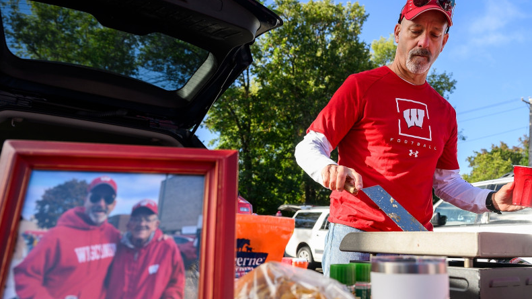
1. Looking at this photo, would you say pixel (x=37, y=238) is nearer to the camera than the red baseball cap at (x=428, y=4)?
yep
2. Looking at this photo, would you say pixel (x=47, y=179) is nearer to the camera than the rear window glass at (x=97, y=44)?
yep
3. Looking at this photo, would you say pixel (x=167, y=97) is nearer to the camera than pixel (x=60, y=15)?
nope
